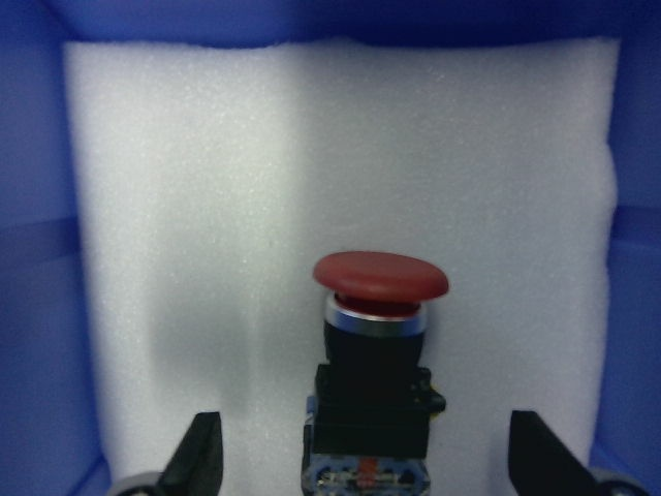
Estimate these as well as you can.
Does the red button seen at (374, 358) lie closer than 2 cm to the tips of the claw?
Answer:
No
